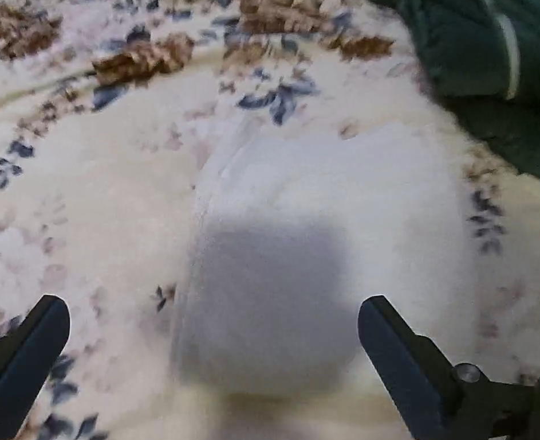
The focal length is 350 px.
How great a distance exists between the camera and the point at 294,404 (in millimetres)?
247

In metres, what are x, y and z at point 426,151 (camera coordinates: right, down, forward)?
(0.190, -0.076, 0.383)

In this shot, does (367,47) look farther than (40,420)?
Yes

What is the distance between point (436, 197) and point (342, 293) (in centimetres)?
15.8

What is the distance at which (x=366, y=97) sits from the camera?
1.369ft

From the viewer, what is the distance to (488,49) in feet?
1.079

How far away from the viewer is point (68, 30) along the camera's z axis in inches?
17.91

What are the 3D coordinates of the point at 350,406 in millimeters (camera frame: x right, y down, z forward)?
(69, 148, 247)

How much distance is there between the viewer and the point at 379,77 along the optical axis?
44.2cm

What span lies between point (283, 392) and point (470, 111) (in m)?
0.407

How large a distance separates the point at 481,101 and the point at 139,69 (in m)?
0.456

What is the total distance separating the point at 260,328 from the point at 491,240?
10.88 inches

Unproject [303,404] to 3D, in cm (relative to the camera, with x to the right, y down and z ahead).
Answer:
(3.1, 14.4, 24.7)

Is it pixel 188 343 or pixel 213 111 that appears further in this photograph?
pixel 213 111

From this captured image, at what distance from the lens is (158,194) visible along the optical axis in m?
0.323

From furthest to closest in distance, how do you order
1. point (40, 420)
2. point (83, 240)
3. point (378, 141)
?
point (378, 141)
point (83, 240)
point (40, 420)

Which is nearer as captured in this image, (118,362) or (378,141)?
(118,362)

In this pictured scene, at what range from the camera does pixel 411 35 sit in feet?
1.642

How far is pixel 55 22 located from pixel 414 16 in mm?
639

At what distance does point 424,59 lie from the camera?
1.491 feet

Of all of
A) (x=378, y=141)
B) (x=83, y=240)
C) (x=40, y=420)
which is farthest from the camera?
(x=378, y=141)

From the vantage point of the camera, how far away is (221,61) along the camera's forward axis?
424 millimetres

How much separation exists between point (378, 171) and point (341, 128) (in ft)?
0.223
